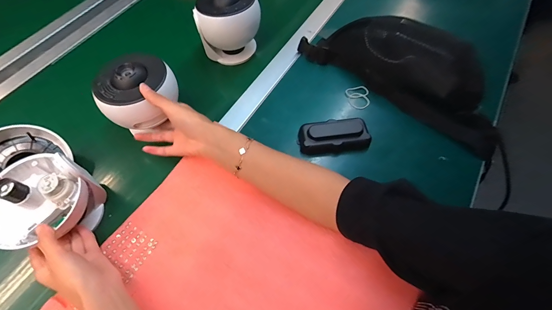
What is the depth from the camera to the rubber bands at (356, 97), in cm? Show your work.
Edge pixels: (344, 93), (369, 93)
Actual size across the line of sight ≈ 4.3 cm
Size in the image = 369 − 344 = 25 px
Focal length ≈ 270 px
Depth = focal length × actual size / size in the image = 270 × 4.3 / 25 = 46.4 cm
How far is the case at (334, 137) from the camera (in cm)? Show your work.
Edge pixels: (298, 140), (370, 134)
Actual size across the line of sight ≈ 11.5 cm
Size in the image = √((370 − 298)² + (140 − 134)²) = 72 px
Depth = focal length × actual size / size in the image = 270 × 11.5 / 72 = 43.1 cm
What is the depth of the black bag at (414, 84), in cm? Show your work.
Edge pixels: (303, 37), (495, 147)
Actual size across the line of sight ≈ 37.4 cm
Size in the image = √((495 − 303)² + (147 − 37)²) = 221 px
Depth = focal length × actual size / size in the image = 270 × 37.4 / 221 = 45.7 cm
